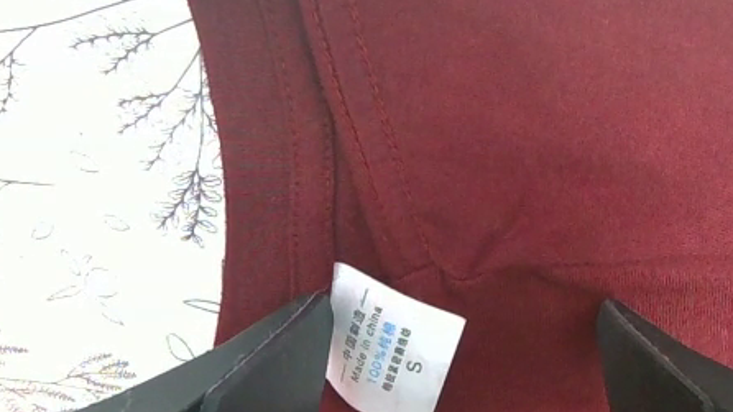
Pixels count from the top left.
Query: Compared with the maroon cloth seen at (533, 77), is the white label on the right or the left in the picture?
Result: left
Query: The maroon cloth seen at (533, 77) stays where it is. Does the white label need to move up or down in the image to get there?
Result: up
